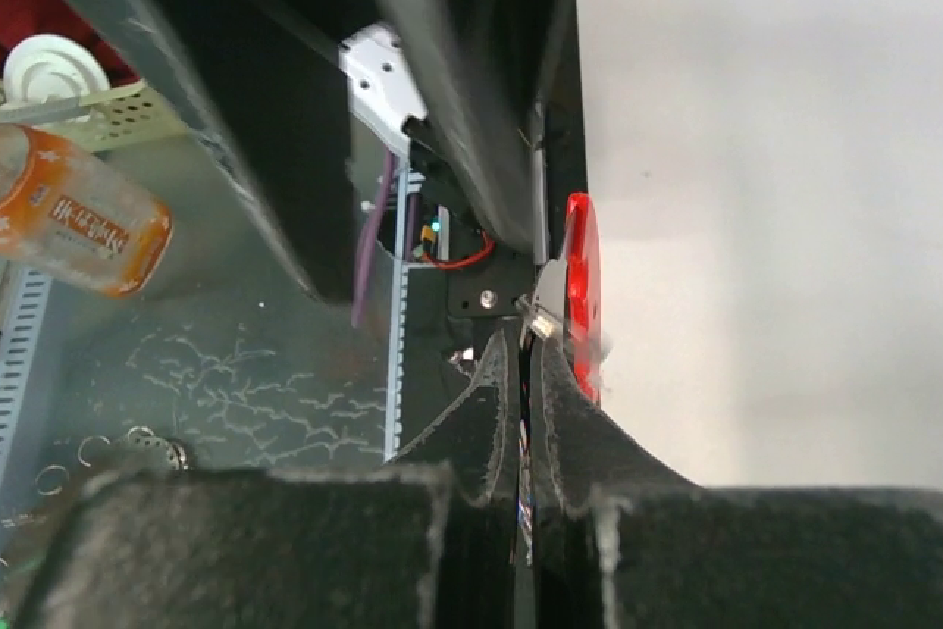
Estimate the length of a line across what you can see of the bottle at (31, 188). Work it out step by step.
True span ~ 9.2 cm
Endpoints: (5, 256), (53, 136)
Apparent span = sqrt((53 - 5)**2 + (256 - 136)**2) = 129 px
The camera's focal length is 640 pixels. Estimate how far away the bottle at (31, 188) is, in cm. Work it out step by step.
Depth = focal length * true span / apparent span = 640 * 9.2 / 129 = 45.6 cm
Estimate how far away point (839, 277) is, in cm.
47.8
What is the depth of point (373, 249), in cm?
54.0
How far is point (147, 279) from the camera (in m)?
0.557
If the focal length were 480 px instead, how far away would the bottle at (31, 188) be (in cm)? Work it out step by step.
Depth = focal length * true span / apparent span = 480 * 9.2 / 129 = 34.2 cm
